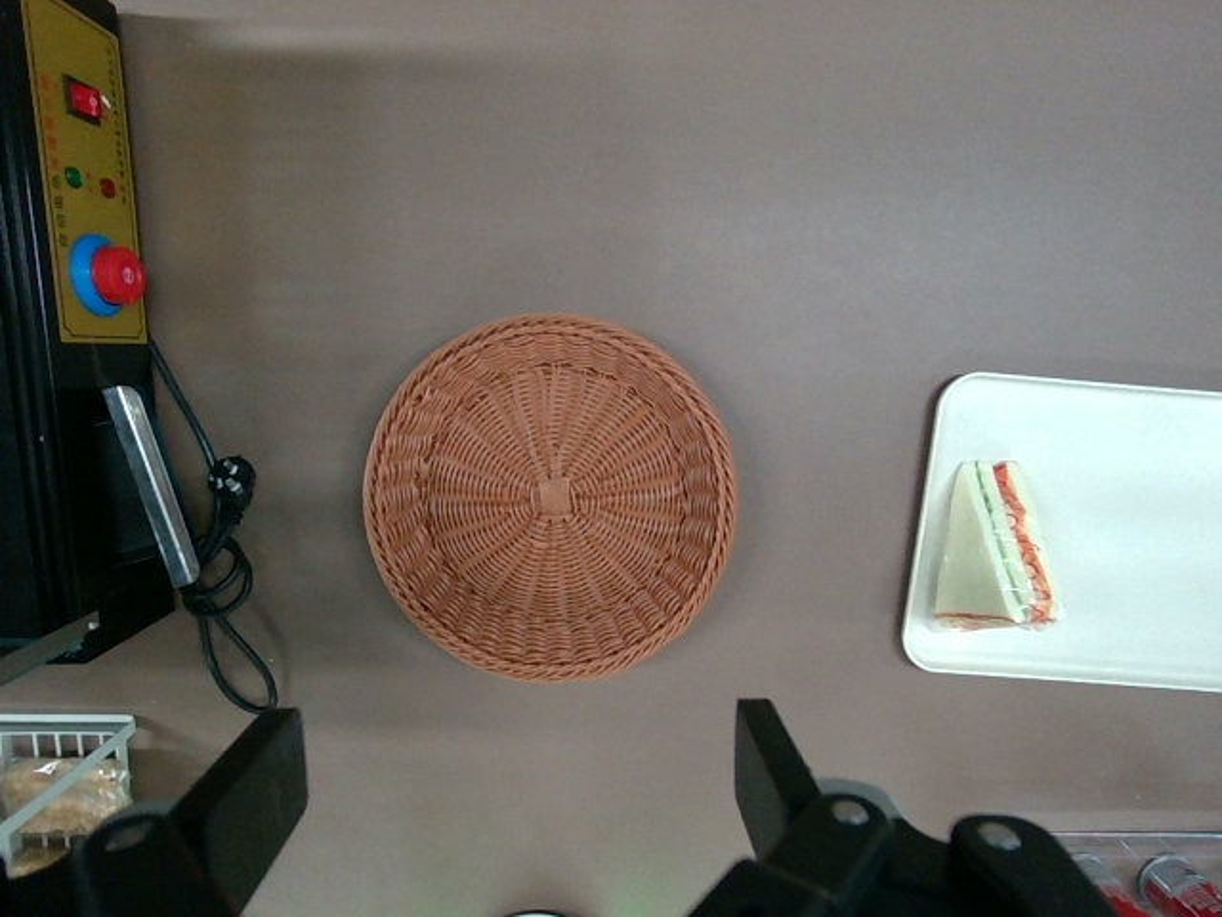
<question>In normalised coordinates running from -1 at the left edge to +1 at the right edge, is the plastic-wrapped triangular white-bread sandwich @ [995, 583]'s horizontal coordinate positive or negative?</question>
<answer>positive</answer>
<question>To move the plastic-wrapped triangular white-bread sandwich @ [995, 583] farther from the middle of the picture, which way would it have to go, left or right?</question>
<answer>right</answer>
